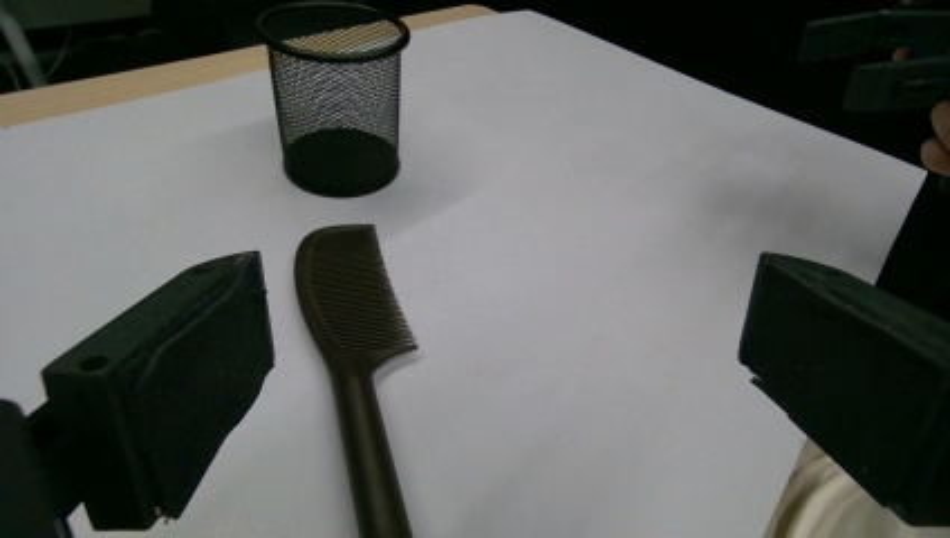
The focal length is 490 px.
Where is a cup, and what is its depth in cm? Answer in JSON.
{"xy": [334, 41], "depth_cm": 32.6}
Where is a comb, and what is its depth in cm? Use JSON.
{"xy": [350, 310], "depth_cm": 25.8}
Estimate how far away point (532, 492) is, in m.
0.209
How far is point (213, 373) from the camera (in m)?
0.072
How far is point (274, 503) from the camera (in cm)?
19.2
